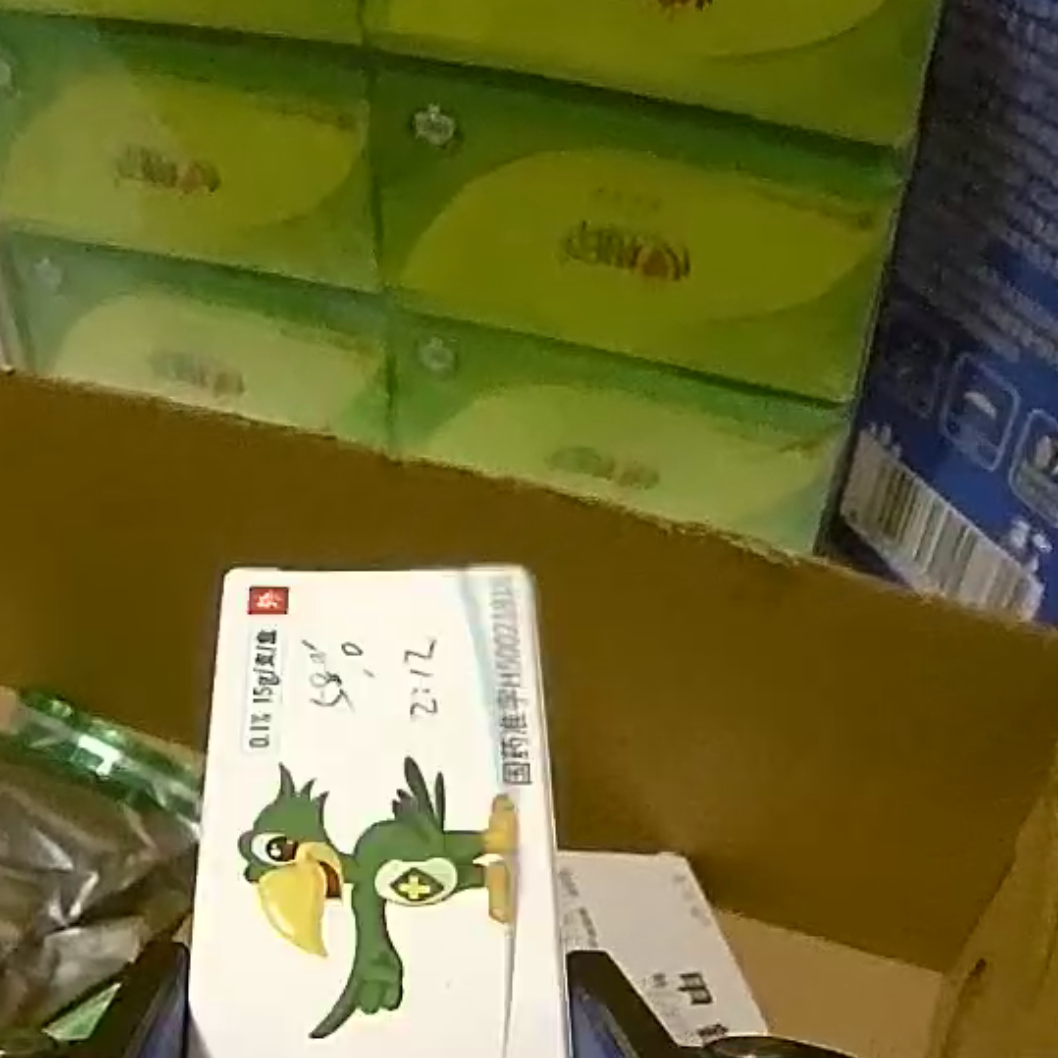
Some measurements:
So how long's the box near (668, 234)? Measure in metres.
0.13
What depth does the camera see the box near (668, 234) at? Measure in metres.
0.35
